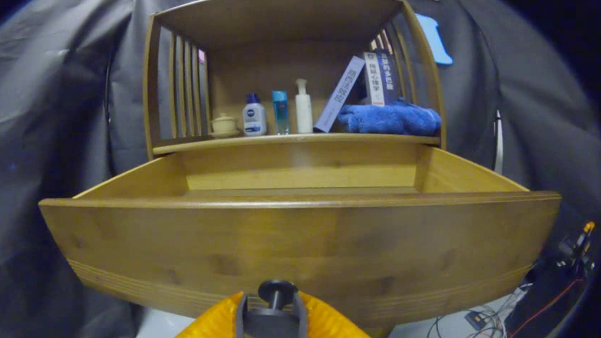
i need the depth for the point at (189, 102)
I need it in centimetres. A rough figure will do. Approximately 55 cm
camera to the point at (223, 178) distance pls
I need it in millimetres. Approximately 460 mm
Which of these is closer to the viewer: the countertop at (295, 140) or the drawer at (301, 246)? The drawer
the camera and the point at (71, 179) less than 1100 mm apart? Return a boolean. True
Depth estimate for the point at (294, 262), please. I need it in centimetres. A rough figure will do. Approximately 13 cm
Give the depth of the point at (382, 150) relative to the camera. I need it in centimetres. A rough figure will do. Approximately 44 cm
